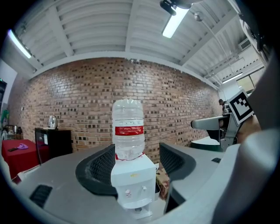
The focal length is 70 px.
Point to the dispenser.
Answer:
[133, 184]

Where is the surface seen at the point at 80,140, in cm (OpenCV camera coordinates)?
(-85.7, 42.4, 72.4)

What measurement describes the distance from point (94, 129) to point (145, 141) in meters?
0.777

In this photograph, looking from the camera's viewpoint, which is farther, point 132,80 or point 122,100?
point 132,80

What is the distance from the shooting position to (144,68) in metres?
1.223

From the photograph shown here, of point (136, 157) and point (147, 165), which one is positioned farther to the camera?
point (136, 157)

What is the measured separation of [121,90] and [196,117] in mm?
1837

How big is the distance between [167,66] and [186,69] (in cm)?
91.3

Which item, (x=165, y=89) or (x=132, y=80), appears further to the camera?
(x=165, y=89)

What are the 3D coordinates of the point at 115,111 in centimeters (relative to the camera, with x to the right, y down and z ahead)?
(-16.7, 0.1, 43.7)

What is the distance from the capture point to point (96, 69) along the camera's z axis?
3.162ft

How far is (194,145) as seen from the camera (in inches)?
39.18

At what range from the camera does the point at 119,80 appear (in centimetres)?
103.3

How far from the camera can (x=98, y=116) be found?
862mm

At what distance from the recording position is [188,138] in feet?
3.925

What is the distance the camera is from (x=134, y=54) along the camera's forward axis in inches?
49.10

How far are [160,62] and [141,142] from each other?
1.833 m

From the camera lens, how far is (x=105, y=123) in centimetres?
86.8
